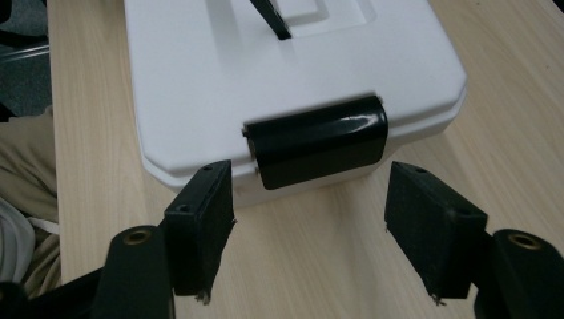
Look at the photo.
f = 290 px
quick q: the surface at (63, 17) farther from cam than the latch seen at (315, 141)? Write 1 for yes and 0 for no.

1

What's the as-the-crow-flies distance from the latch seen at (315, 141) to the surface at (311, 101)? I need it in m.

Around 0.021 m, point to point.

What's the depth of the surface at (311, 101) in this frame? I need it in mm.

Around 144 mm.

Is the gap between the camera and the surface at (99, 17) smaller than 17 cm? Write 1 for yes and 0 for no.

0

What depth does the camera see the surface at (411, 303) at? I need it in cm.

The camera is 24.7 cm from the surface at (411, 303).

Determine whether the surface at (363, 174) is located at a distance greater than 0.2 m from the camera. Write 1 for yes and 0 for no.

1

